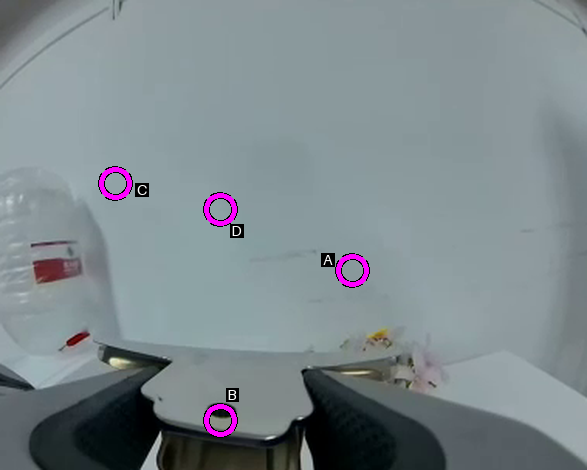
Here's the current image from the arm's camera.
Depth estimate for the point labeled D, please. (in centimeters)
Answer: About 57.2cm.
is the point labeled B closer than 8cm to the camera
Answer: Yes.
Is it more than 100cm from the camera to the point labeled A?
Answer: No.
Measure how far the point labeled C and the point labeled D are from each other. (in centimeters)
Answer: About 35.2cm.
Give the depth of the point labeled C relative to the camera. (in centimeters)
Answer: About 56.2cm.
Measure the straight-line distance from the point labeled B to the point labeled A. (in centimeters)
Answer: About 54.9cm.
